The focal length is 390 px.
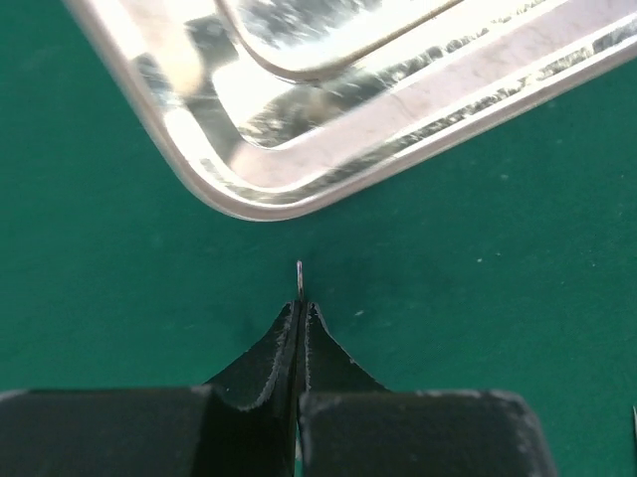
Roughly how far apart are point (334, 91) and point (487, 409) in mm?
114

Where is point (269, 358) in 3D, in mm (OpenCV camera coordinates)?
(-13, 27, 90)

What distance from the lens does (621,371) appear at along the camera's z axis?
0.539 ft

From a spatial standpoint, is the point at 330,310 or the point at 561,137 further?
the point at 330,310

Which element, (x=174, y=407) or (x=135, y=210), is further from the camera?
(x=135, y=210)

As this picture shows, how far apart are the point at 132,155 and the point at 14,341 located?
11.0 centimetres

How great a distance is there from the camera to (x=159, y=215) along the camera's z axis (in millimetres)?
148

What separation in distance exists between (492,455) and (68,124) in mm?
160

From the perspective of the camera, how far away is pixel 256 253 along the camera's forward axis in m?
0.151

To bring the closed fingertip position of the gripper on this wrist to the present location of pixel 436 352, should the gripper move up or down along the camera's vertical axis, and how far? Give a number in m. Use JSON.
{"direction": "down", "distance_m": 0.022}

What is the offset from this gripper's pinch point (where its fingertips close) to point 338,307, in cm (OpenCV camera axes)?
(1.4, 0.2, 1.0)

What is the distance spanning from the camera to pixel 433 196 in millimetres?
139

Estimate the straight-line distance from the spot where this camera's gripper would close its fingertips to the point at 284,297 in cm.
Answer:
1.3

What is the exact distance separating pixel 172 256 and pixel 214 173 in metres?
0.040

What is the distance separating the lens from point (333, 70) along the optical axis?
0.125 metres

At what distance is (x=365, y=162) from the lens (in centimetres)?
13.5

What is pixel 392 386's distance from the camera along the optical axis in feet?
0.563

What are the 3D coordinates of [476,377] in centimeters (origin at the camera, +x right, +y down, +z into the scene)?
(6.6, 5.9, 16.8)

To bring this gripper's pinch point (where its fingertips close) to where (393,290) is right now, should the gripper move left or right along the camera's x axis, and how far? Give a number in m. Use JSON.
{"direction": "right", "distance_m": 0.035}

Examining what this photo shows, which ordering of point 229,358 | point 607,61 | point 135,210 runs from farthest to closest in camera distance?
point 229,358 > point 135,210 > point 607,61

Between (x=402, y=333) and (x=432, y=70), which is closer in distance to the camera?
(x=432, y=70)

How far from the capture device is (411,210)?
14.2cm

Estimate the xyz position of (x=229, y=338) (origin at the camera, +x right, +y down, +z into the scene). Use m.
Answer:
(-0.041, 0.042, 0.166)

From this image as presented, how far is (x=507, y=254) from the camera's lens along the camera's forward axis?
14.6cm

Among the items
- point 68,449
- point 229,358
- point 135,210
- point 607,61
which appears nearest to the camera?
point 68,449

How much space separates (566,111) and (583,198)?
32 mm

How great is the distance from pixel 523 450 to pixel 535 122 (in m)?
0.126
